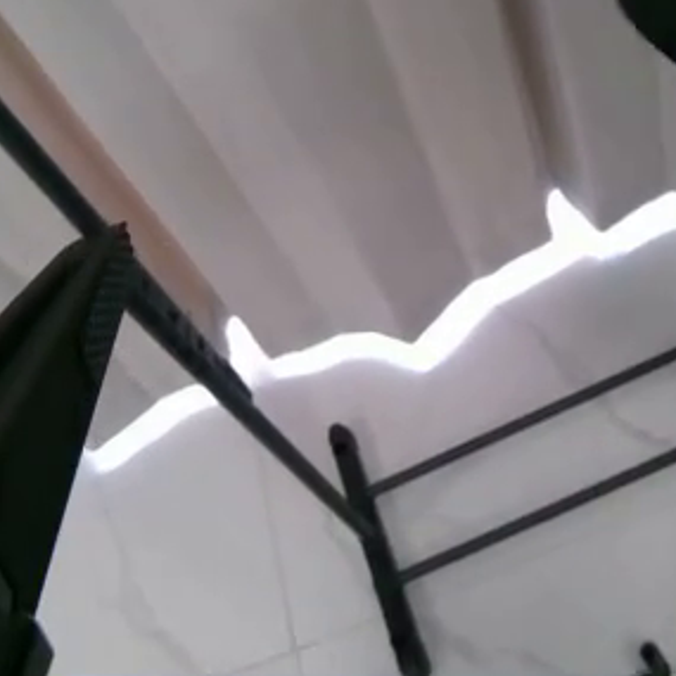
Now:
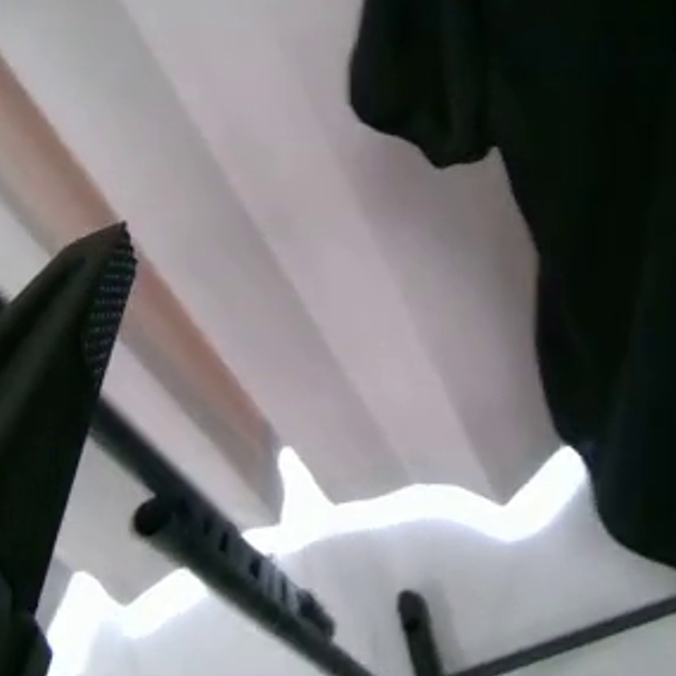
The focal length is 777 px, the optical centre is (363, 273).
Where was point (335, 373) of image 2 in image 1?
[260, 233]
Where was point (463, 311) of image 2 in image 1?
[365, 169]
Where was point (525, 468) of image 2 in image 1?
[433, 308]
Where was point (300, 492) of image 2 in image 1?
[243, 351]
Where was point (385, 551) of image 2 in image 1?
[316, 392]
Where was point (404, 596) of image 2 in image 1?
[333, 428]
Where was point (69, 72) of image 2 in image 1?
out of view
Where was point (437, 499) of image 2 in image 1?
[358, 344]
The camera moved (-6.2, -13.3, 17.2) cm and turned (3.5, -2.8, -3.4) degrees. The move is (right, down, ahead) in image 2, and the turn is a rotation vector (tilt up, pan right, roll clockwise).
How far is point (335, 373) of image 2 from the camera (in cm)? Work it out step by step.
Match in image 1: (260, 233)
Lens distortion: small
Corrected for the turn = (260, 233) rotated by (-3.5, 2.8, 3.4) degrees = (300, 276)
Parallax in y = 276 - 373 = -97 px
Pixels from centre = 276 - 273 = 3 px
Depth = (focal length * move down - pixels from centre * move ahead) / parallax = (777 * (-13.3) - 3 * 17.2) / (-97) = (-10334.1 - 51.6) / (-97) = -10385.7 / (-97) = 107.1 cm
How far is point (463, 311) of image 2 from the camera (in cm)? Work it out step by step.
Match in image 1: (365, 169)
Lens distortion: small
Corrected for the turn = (365, 169) rotated by (-3.5, 2.8, 3.4) degrees = (408, 218)
Parallax in y = 218 - 311 = -93 px
Pixels from centre = 218 - 273 = -55 px
Depth = (focal length * move down - pixels from centre * move ahead) / parallax = (777 * (-13.3) - (-55) * 17.2) / (-93) = (-10334.1 - (-946)) / (-93) = -9388.1 / (-93) = 100.9 cm
